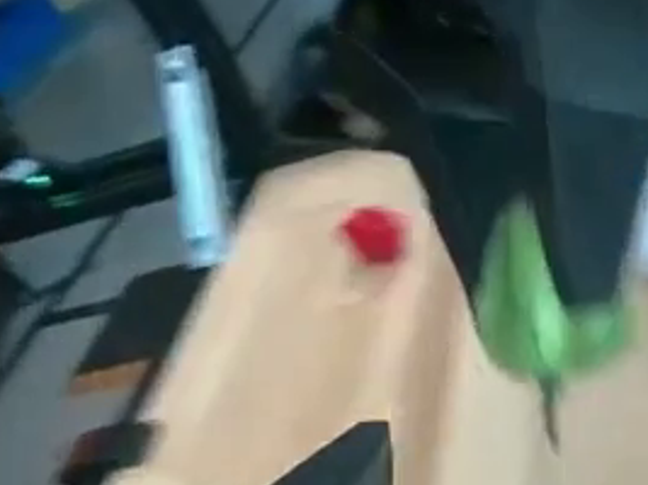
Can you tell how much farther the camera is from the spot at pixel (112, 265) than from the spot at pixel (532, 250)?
261.0 centimetres.
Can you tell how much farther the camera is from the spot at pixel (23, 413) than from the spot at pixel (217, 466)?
184.6 centimetres.
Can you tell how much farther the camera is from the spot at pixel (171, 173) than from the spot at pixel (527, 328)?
54.4 centimetres.
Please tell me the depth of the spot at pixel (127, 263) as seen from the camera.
269.9 centimetres.
